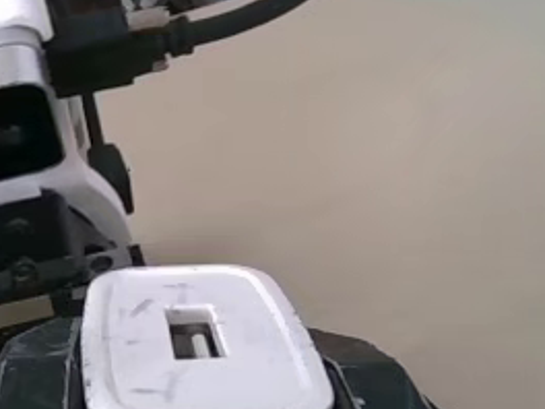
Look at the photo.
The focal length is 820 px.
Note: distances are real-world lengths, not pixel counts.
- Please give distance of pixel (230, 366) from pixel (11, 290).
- Roughly 11.4 cm.
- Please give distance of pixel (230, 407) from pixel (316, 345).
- Roughly 1.8 cm.
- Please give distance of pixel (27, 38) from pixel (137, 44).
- Roughly 3.4 cm.
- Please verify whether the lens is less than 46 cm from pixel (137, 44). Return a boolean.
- True
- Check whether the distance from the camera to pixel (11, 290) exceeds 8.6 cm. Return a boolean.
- True
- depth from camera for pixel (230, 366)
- Around 7.4 cm.
